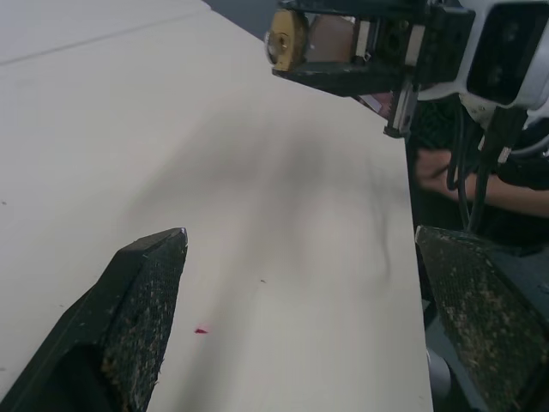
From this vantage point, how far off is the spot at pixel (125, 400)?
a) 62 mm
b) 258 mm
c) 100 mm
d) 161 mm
a
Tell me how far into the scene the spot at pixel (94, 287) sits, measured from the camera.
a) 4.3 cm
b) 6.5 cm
b
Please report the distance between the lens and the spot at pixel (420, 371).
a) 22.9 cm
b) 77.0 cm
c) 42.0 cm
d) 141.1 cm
a
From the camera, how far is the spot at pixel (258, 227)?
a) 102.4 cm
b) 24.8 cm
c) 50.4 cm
b
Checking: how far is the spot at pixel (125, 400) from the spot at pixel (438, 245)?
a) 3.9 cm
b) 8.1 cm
b
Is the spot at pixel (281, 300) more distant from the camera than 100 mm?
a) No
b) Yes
b
